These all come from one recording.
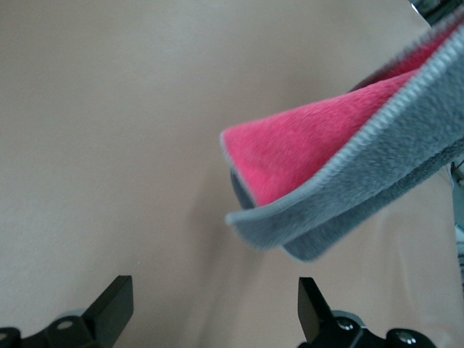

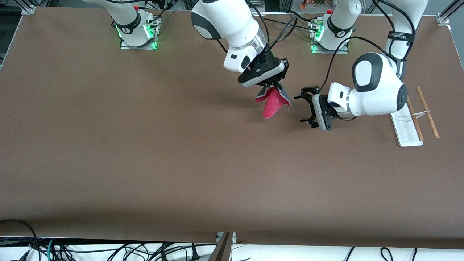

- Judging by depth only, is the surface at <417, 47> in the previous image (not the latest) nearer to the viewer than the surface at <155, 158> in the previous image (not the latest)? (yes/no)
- Yes.
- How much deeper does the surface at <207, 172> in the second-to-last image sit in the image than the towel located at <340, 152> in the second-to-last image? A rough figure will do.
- 228 millimeters.
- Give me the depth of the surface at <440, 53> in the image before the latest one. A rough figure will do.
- 158 millimeters.
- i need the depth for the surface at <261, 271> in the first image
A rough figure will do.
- 396 millimeters.
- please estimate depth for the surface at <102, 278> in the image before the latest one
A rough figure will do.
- 296 millimeters.
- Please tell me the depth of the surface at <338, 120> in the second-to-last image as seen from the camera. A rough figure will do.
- 197 millimeters.
